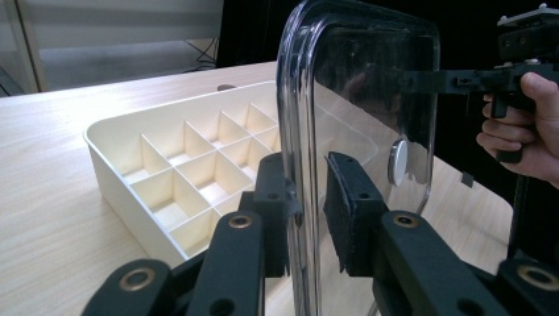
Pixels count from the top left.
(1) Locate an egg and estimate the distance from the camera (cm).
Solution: Not in view
